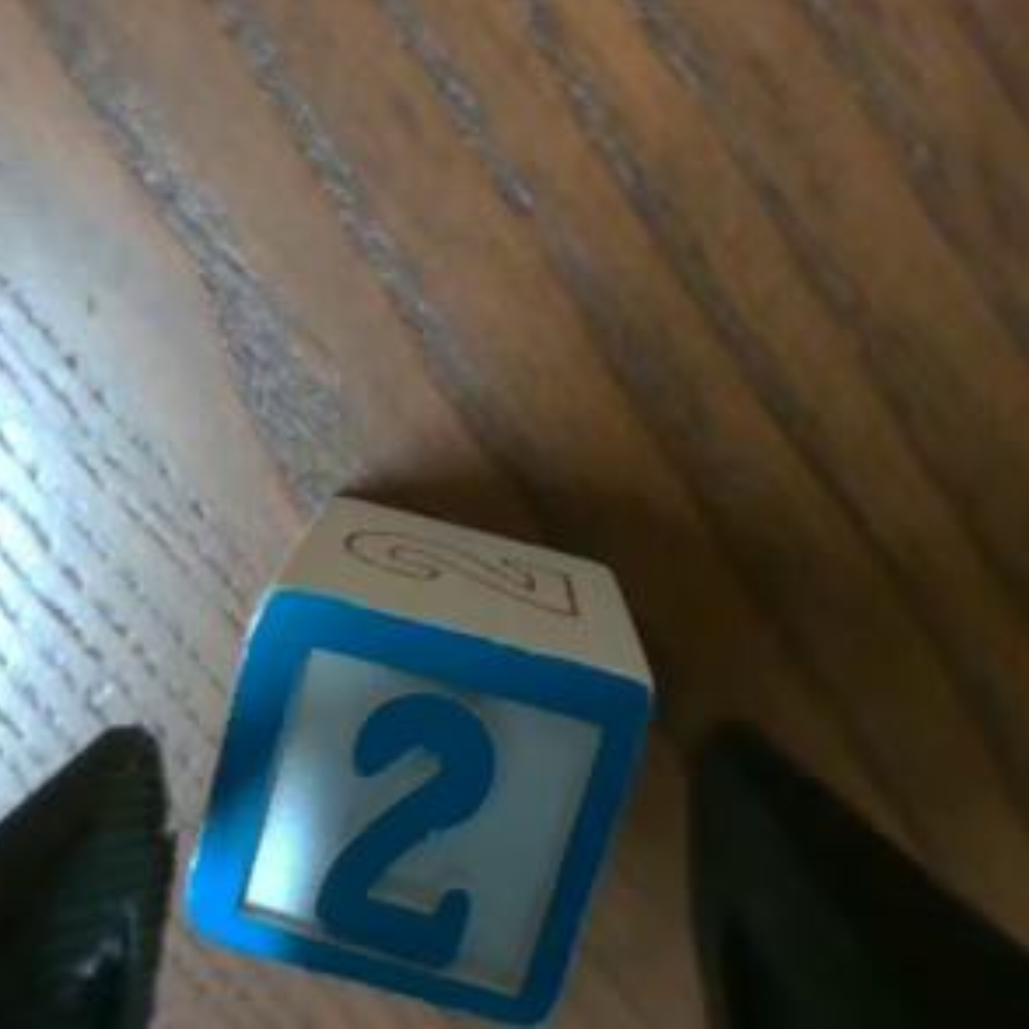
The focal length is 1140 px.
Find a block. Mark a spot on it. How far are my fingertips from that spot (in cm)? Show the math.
Where the fingertips would meet: at (410, 811), depth ≈ 9.5 cm
Block: at (442, 677), depth ≈ 8.4 cm
Ahead = object depth − fingertip depth = 8.4 − 9.5 = -1.1 cm
Right of the fingertips ≈ 0.2 cm
Down from the fingertips ≈ -1.4 cm
Total distance = √(ahead² + right² + down²) = √((-1.1)² + 0.2² + (-1.4)²) = 1.8 cm
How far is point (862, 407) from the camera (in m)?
0.11
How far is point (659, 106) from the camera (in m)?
0.11
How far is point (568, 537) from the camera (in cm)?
11.2
